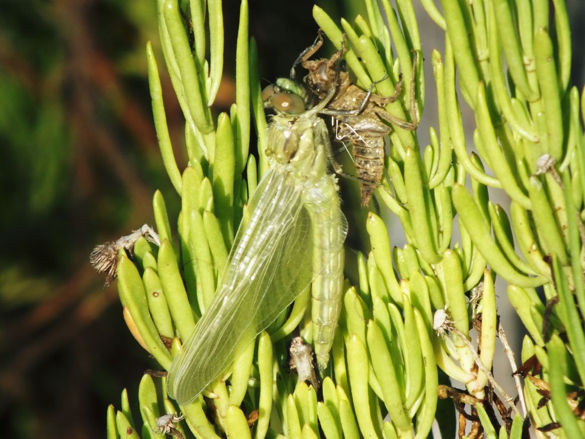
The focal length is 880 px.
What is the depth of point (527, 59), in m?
0.095
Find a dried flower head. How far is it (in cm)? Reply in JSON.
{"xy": [112, 249], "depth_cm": 10.8}
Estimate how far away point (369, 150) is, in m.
0.114
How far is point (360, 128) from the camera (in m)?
0.115
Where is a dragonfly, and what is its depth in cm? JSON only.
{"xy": [274, 248], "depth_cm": 13.9}
